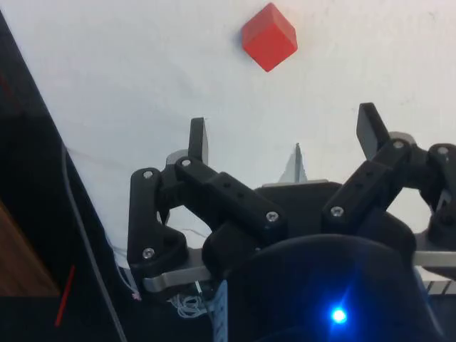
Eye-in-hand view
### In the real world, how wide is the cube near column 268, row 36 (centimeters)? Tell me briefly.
The cube near column 268, row 36 is approximately 6.6 cm in width.

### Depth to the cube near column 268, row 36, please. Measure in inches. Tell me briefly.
Measured from the camera, the cube near column 268, row 36 is 20.1 in away.

